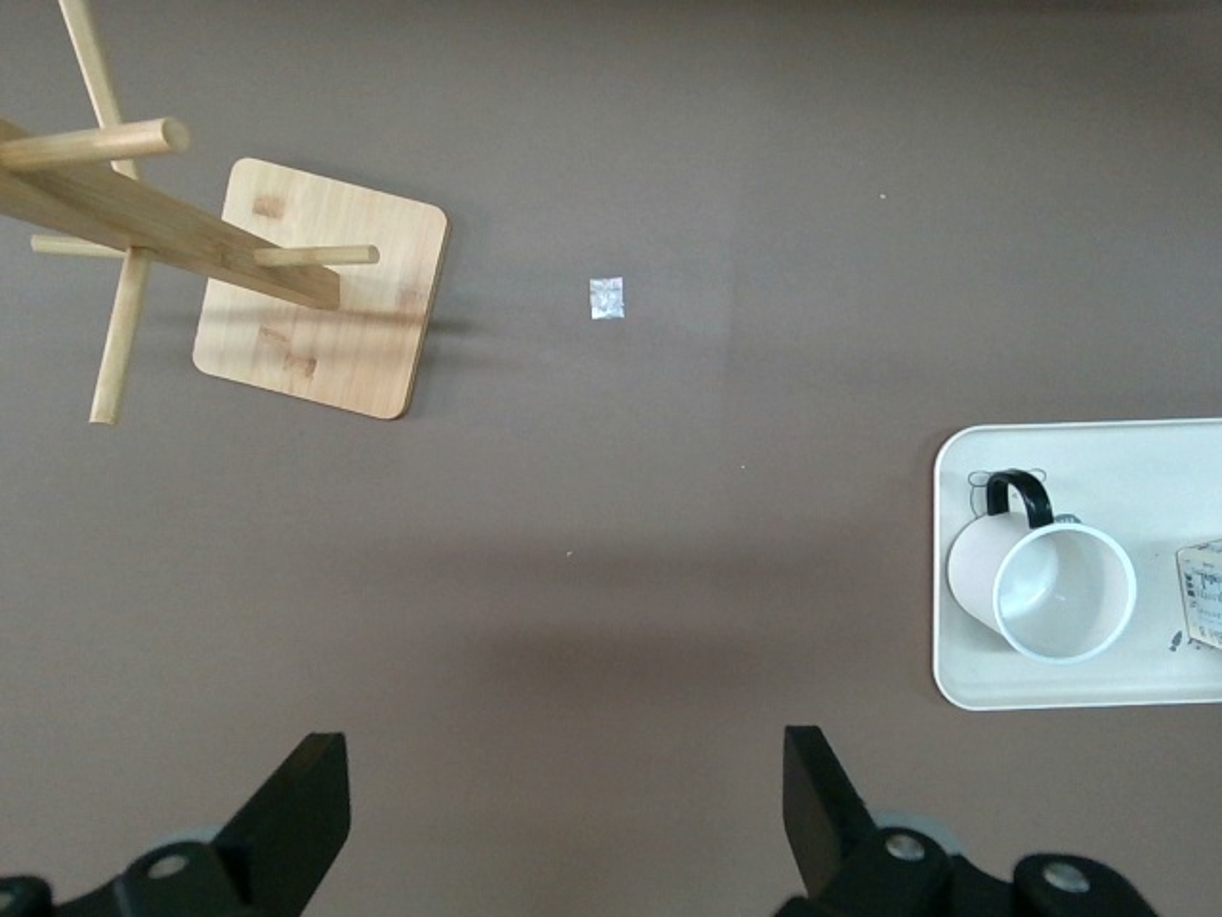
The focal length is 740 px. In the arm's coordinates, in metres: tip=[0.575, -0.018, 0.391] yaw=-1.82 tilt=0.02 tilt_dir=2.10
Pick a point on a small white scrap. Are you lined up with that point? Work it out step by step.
Small white scrap: pixel (604, 291)
Going straight down, the gripper lands at: (610, 497)
Error right in the image ≈ -0.003 m
Error up in the image ≈ 0.152 m
Image right, in the arm's axes = (cos(yaw), sin(yaw)) = (cos(-1.82), sin(-1.82)) = (-0.247, -0.969)
Image up, in the arm's axes = (-sin(yaw), cos(yaw)) = (0.969, -0.247)
Move = error right · image right + error up · image up = -0.003 · (-0.247, -0.969) + 0.152 · (0.969, -0.247) = (0.148, -0.035) m
Target = tip + move = (0.575, -0.018) + (0.148, -0.035) = (0.723, -0.053) m
Distance to move = √(0.148² + (-0.035)²) = 0.152 m
Lined up (within 0.02 m)? 0.152 ≥ 0.02, so no
